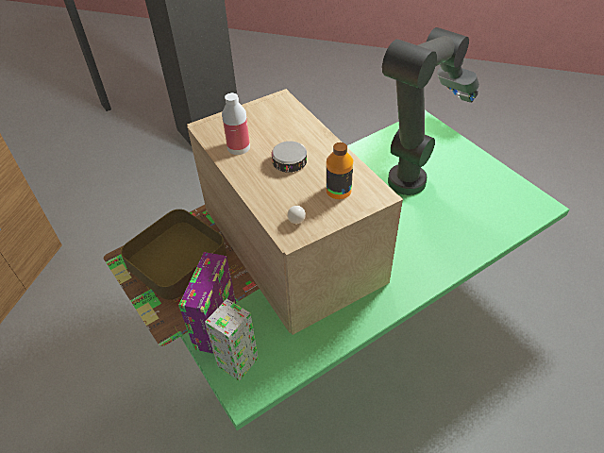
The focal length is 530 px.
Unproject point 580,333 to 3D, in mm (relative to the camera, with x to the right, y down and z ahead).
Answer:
(1075, 413, 2050)

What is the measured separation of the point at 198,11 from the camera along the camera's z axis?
2328 mm

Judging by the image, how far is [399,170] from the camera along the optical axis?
5.391ft

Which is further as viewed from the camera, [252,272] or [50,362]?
[50,362]

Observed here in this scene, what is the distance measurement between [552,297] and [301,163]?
1429mm

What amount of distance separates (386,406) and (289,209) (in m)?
1.04

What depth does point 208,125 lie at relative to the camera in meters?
1.41

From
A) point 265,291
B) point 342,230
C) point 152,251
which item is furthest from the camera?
point 152,251

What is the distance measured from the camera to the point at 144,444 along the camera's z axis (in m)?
1.81

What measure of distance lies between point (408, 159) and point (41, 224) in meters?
1.59

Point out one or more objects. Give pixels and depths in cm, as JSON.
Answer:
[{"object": "box", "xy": [206, 297], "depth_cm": 118.4}, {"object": "bottle", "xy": [235, 125], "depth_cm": 126.2}, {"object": "can", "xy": [289, 157], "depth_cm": 126.2}]

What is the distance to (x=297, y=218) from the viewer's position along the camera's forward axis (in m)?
1.14

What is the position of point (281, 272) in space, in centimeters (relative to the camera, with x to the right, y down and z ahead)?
(-4.5, 10.1, 117.6)

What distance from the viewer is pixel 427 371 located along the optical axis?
1961 millimetres

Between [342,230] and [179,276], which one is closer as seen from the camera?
[342,230]

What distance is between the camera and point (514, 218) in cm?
158.7

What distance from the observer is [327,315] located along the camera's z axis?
1.37 m

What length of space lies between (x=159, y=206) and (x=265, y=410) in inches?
61.98
